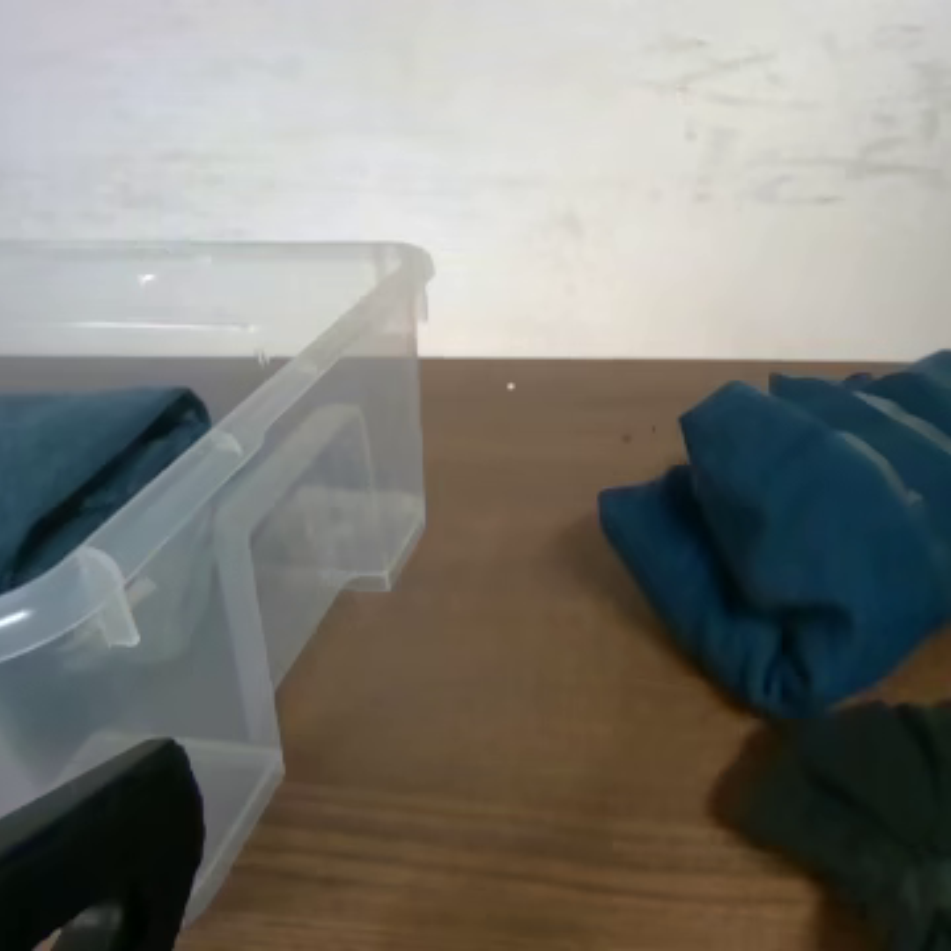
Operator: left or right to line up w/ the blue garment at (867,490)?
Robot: right
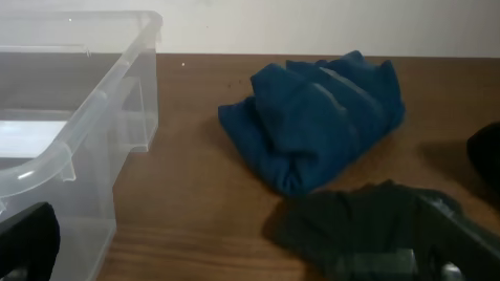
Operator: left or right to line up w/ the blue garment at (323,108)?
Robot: right
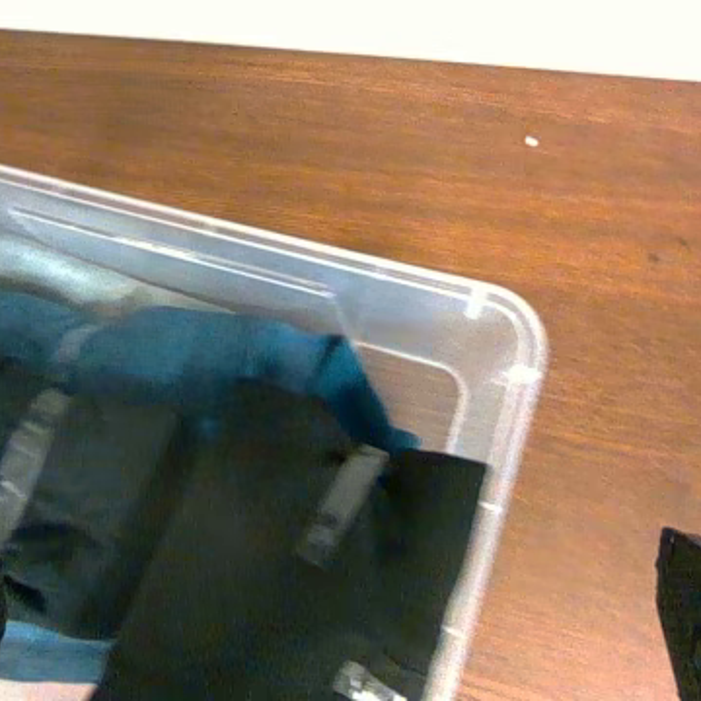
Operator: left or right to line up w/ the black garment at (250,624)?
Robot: left
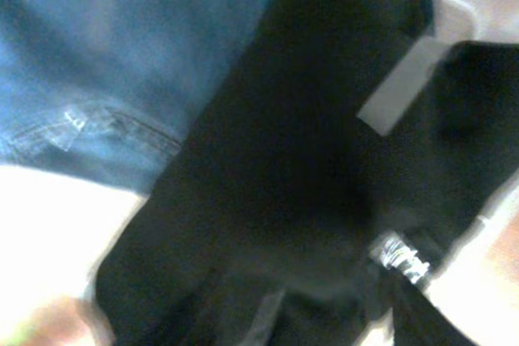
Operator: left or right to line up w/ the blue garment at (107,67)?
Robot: left
